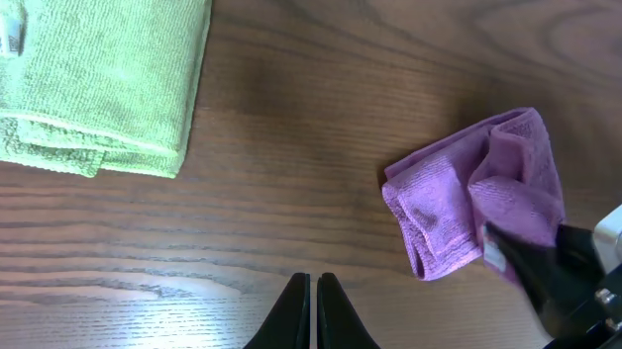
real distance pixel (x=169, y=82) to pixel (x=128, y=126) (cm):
3.8
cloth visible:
1
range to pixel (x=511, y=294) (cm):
31.3
